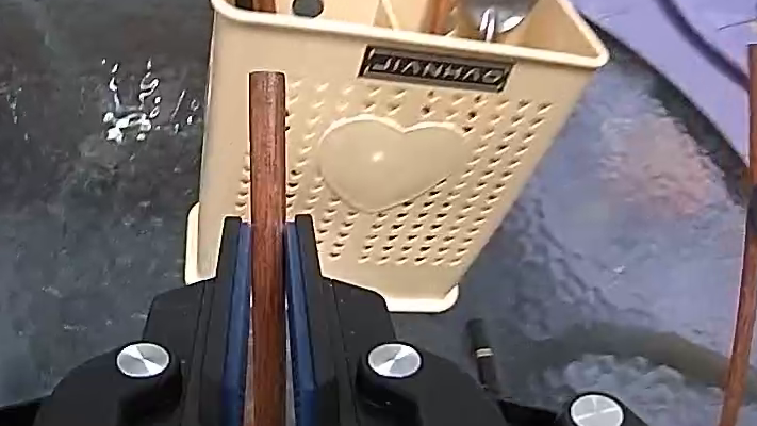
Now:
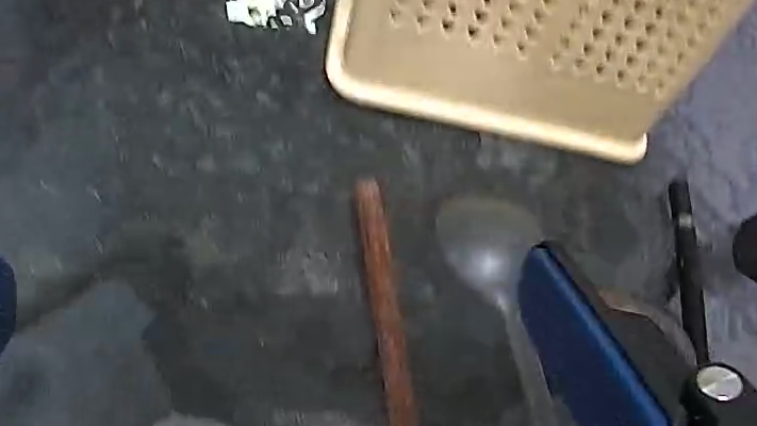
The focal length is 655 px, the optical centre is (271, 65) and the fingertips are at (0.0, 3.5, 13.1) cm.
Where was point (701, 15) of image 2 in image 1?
[477, 211]
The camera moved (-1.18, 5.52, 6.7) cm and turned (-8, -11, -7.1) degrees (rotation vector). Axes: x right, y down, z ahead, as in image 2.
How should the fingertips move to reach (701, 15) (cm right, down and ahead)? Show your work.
Same point in image 1: (477, 211)
Lens distortion: too large to triangulate
Depth by eye ≈ 18.0 cm
Right of the camera ≈ 14.0 cm
Down from the camera ≈ -1.6 cm
From the fingertips = (right, down, depth) - fingertips = (14.0, -1.6, 18.0) - (0.0, 3.5, 13.1) = (14.0, -5.1, 4.9) cm
Between the fingers? no
